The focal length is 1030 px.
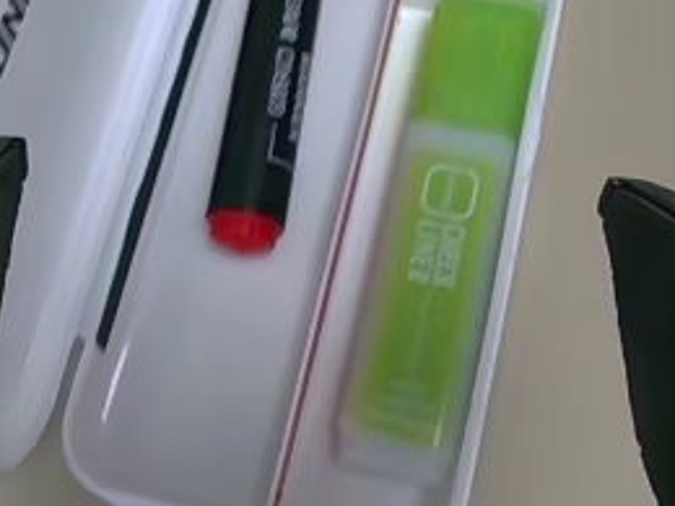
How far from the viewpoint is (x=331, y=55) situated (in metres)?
0.251

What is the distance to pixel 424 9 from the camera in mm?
254

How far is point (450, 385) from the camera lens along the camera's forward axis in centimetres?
22.2

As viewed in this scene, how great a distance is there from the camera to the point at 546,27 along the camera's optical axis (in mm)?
244

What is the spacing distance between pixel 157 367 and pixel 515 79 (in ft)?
0.344

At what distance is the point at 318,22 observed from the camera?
0.254m

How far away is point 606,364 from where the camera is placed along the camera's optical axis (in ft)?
0.755

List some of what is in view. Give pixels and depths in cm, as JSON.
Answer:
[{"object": "light green highlighter", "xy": [440, 237], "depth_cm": 22.9}]

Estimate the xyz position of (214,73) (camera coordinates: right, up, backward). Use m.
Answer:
(-0.031, 0.045, -0.250)

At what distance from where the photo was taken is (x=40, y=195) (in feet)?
0.707

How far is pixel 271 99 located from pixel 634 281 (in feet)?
0.459

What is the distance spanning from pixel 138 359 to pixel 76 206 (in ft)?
0.123

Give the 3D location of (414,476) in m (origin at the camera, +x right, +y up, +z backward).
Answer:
(0.015, -0.047, -0.223)

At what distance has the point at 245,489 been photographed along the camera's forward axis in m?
0.224

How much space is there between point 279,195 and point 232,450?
0.057 meters
